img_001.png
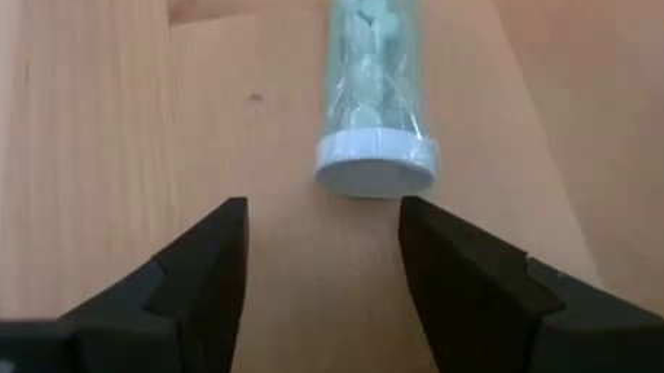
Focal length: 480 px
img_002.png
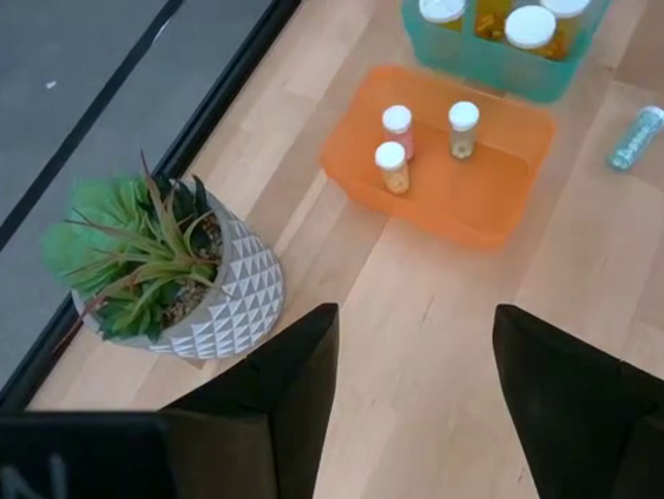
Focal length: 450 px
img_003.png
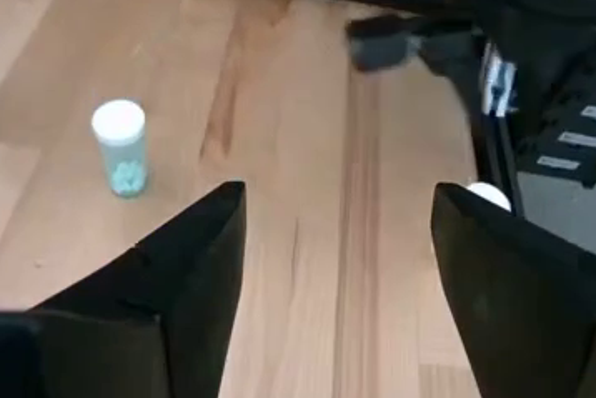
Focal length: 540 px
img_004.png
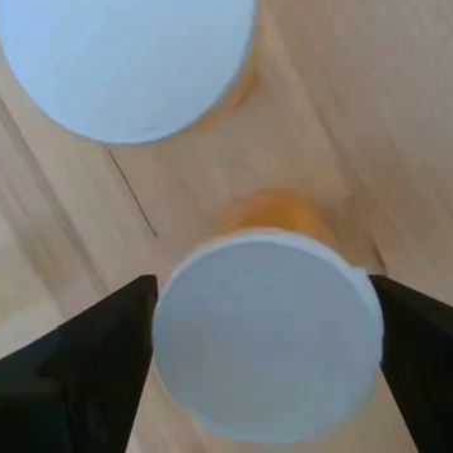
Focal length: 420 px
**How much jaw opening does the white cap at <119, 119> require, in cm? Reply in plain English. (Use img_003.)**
It's about 2.5 centimeters across.

